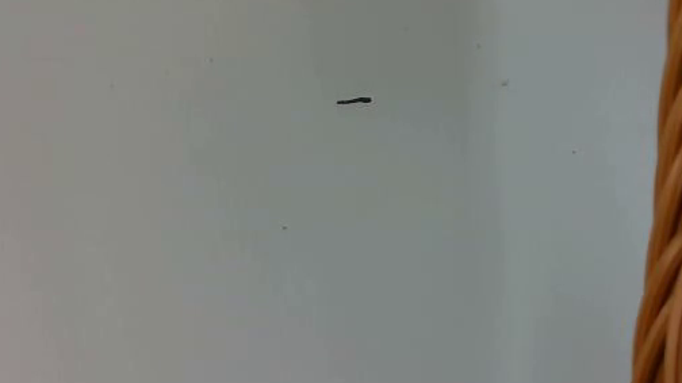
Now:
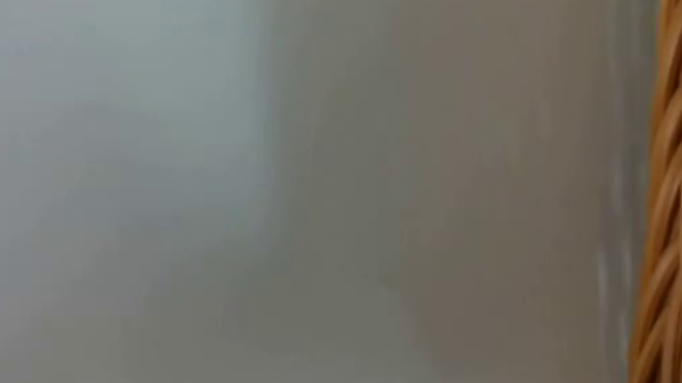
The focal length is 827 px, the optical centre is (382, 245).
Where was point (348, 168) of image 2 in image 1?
out of view
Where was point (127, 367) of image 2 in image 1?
out of view
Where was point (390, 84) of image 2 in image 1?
out of view
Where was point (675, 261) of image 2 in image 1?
moved
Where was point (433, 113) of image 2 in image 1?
out of view
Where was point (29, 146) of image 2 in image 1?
out of view
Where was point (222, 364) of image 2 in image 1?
out of view
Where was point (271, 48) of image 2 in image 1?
out of view
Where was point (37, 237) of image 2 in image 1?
out of view
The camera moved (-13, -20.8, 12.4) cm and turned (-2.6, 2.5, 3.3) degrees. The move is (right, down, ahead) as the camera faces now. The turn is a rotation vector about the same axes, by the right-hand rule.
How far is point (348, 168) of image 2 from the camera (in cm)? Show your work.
In image 1: out of view, so can't triangulate
Estimated depth ≈ 11.0 cm
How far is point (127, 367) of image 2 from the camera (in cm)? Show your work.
In image 1: out of view, so can't triangulate
Estimated depth ≈ 10.2 cm
